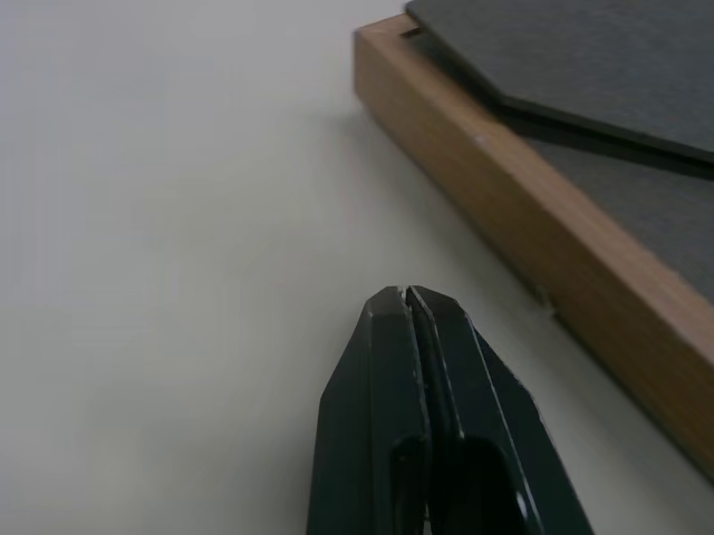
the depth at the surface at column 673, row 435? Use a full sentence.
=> The surface at column 673, row 435 lies at roughly 86 mm from the camera.
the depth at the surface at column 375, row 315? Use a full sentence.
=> The surface at column 375, row 315 lies at roughly 74 mm from the camera.
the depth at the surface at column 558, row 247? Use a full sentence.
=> The surface at column 558, row 247 lies at roughly 87 mm from the camera.
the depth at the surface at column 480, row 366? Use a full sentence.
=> The surface at column 480, row 366 lies at roughly 66 mm from the camera.
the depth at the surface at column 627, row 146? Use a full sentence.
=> The surface at column 627, row 146 lies at roughly 102 mm from the camera.
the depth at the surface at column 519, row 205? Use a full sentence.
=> The surface at column 519, row 205 lies at roughly 91 mm from the camera.
